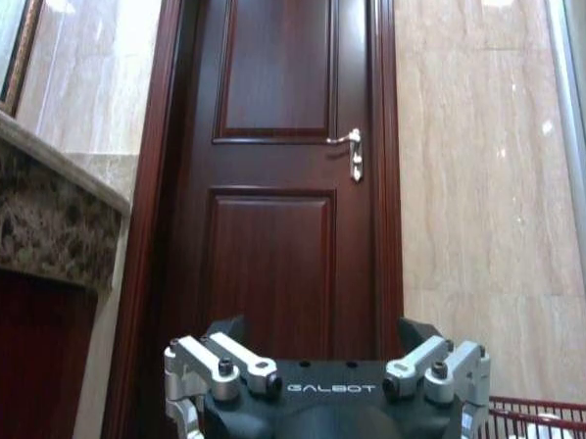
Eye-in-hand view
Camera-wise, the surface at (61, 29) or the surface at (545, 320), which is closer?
the surface at (545, 320)
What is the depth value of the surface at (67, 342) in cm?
88.1 cm
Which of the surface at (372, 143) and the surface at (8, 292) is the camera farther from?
the surface at (372, 143)
